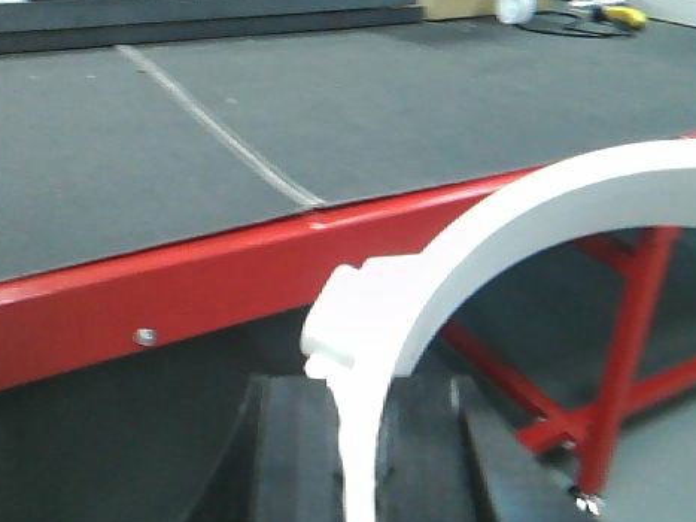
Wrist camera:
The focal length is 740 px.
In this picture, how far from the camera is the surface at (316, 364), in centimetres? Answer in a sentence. The surface at (316, 364) has a depth from the camera of 14.9 centimetres.
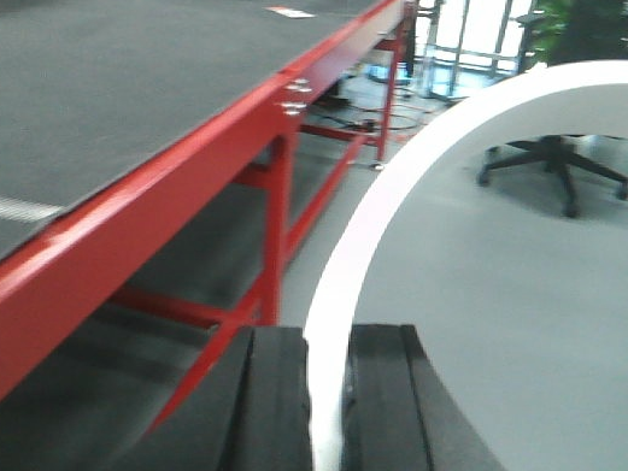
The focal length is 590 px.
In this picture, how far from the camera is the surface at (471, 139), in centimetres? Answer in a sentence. The surface at (471, 139) has a depth from the camera of 13.5 centimetres.
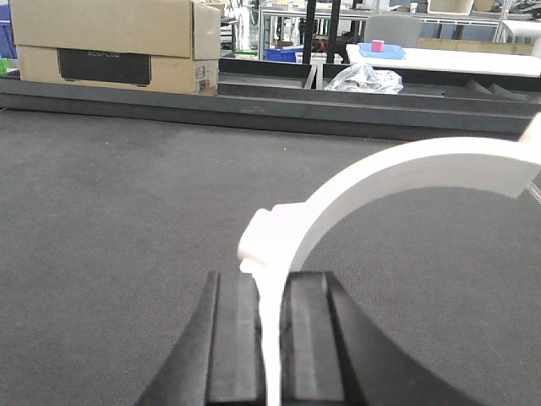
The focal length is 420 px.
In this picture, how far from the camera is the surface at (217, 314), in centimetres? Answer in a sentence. The surface at (217, 314) has a depth from the camera of 9.3 centimetres.
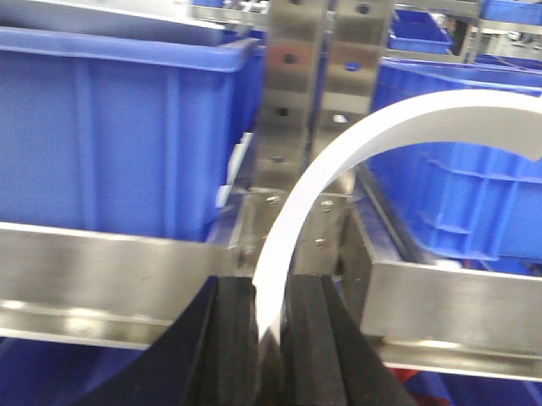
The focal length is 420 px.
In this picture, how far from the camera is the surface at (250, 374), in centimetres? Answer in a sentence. The surface at (250, 374) has a depth from the camera of 7.9 centimetres.
